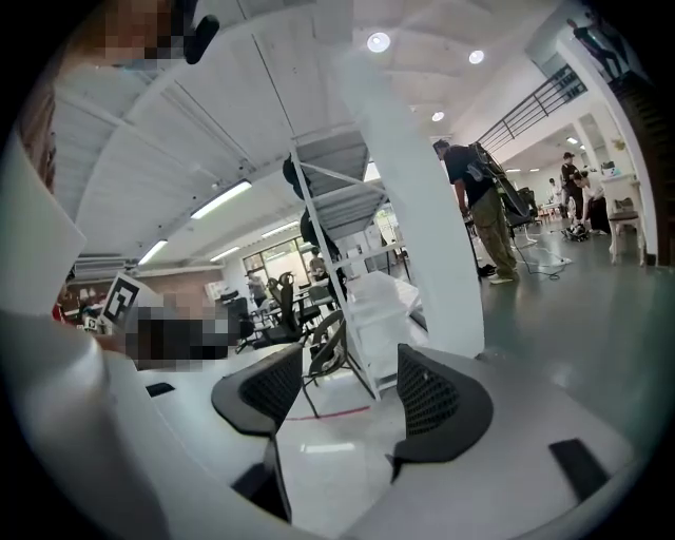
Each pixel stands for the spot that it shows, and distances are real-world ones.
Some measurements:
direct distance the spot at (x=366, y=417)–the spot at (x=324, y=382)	0.57 metres
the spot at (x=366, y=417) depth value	0.83 metres
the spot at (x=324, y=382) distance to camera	1.29 metres
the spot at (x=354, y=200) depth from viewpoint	1.12 metres
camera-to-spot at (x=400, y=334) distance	1.39 metres
